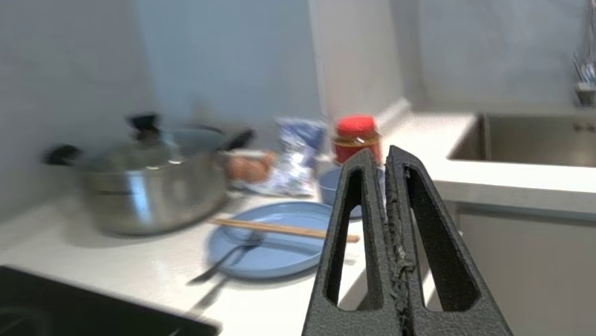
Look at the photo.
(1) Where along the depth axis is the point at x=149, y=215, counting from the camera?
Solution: Somewhere near 779 mm.
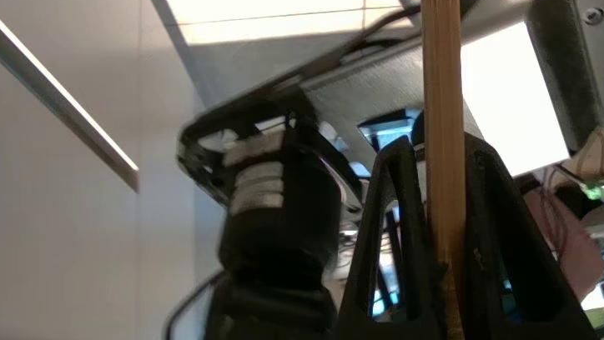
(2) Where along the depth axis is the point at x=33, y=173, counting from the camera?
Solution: Somewhere near 519 mm.
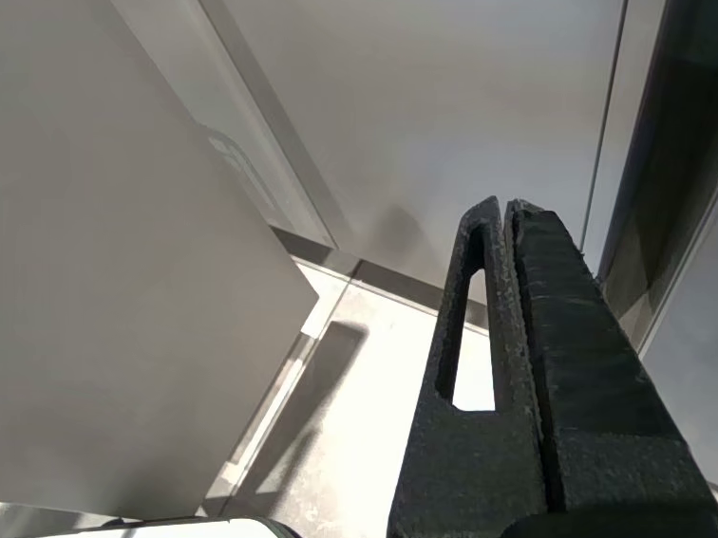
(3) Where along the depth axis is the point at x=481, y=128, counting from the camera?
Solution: Somewhere near 412 mm.
